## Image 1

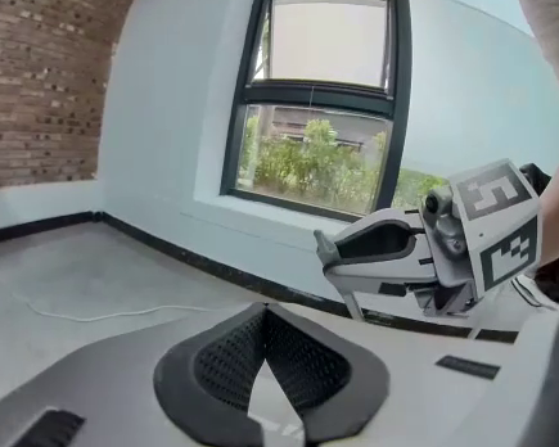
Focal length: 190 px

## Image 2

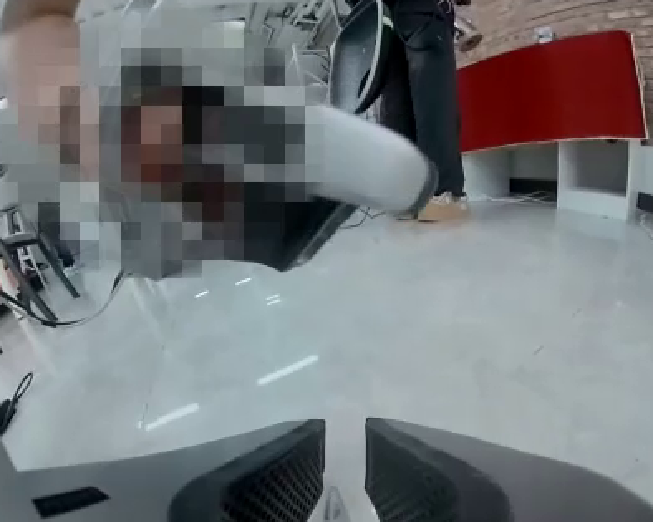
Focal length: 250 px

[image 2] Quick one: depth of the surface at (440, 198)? 929mm
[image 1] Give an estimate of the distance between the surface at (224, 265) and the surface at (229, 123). 837mm
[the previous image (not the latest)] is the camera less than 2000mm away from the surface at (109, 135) Yes
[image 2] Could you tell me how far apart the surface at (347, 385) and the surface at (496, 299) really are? 287mm
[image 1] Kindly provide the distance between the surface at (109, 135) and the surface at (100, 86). 453mm
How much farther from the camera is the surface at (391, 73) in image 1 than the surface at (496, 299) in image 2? 429mm
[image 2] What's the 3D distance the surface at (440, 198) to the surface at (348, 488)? 984mm
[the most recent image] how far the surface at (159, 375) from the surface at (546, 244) 920mm
